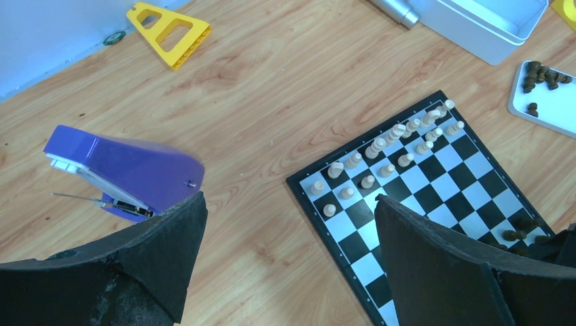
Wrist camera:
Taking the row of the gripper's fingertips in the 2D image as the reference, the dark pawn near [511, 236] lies below it.
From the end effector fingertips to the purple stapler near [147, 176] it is 210 millimetres.
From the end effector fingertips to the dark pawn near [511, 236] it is 391 millimetres.
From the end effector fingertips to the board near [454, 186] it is 352 millimetres.
